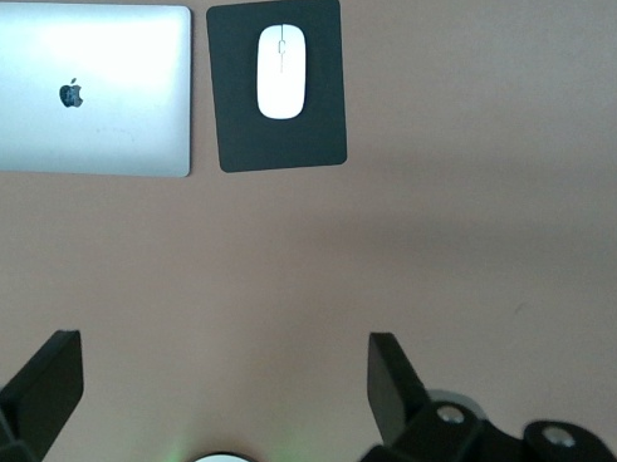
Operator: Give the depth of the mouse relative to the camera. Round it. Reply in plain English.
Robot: Close to 59 cm.
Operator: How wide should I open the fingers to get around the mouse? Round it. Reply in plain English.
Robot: Looks like 6 cm.
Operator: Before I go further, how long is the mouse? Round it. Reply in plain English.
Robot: close to 11 cm
